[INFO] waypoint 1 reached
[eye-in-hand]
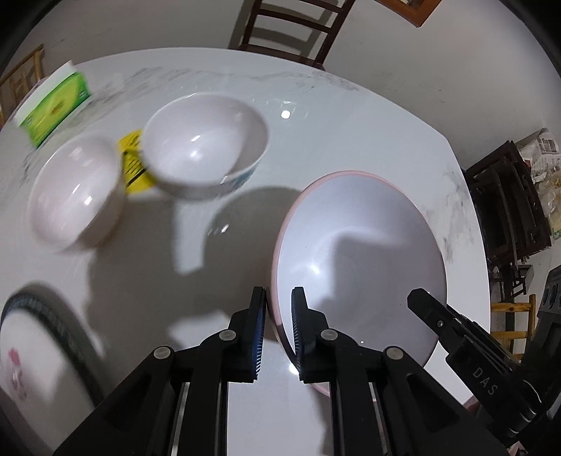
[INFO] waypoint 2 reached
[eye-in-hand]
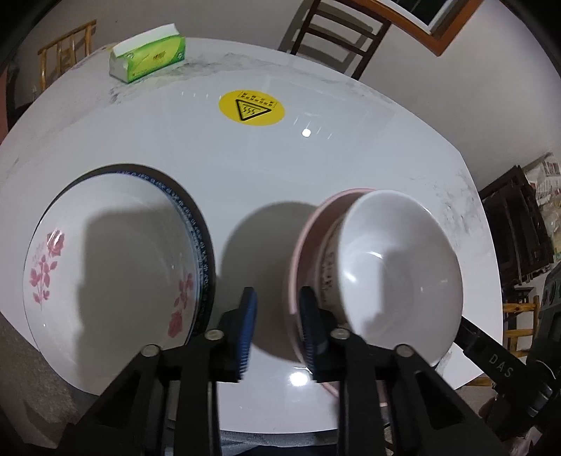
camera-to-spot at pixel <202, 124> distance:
23.5 cm
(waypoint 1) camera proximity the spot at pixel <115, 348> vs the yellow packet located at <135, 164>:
the spot at pixel <115, 348>
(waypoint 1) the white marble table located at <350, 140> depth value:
29.9 cm
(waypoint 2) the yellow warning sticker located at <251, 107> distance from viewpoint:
27.2 cm
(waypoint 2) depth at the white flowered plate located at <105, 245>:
14.6 cm
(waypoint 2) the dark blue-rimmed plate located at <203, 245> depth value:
14.8 cm
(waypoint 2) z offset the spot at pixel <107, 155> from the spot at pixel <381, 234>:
3.3 cm
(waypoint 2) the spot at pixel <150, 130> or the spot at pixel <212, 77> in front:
the spot at pixel <150, 130>
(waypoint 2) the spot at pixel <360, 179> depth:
27.2 cm
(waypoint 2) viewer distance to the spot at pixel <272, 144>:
25.1 cm
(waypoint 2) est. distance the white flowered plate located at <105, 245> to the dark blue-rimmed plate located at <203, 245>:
10.0 cm
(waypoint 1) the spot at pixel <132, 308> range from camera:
15.5 cm
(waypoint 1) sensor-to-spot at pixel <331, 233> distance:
17.4 cm
